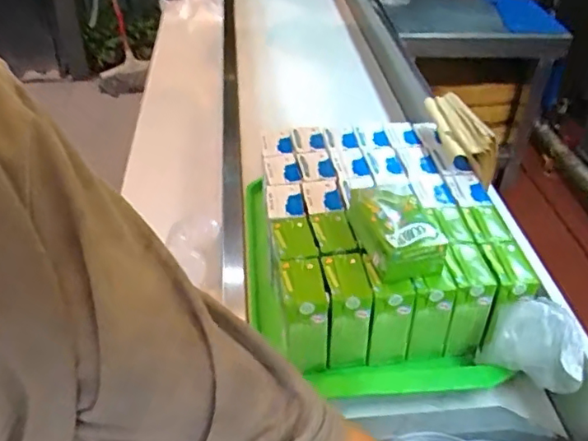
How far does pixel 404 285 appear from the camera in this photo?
56.5 centimetres

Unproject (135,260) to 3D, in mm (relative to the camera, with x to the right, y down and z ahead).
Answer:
(-71, 18, 261)

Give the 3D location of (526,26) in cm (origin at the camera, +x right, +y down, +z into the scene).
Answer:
(50.4, -42.0, 126.9)

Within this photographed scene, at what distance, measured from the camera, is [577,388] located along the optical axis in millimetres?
540

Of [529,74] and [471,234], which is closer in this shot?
[471,234]

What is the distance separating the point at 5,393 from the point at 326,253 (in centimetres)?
41.1

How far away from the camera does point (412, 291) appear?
1.865ft

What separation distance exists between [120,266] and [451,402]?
16.28 inches

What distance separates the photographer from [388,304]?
0.537 m

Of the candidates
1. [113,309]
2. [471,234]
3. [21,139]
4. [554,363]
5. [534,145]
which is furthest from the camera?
[534,145]

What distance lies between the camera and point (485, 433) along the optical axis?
1.753 ft

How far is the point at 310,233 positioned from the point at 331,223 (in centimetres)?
2.5

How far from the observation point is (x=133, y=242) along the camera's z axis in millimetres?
265

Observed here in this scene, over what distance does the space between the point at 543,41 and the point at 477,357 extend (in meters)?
0.876

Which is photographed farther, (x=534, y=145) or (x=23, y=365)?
(x=534, y=145)

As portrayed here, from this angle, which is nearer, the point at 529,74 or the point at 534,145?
the point at 529,74

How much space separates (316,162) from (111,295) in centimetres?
52.1

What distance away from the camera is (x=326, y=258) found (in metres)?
0.593

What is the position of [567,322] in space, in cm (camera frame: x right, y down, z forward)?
(25.1, 9.4, 53.9)

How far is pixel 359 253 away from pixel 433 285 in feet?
0.255

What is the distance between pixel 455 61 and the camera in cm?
130.7

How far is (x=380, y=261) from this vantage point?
57.3cm

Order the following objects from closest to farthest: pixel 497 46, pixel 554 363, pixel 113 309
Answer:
pixel 113 309 < pixel 554 363 < pixel 497 46
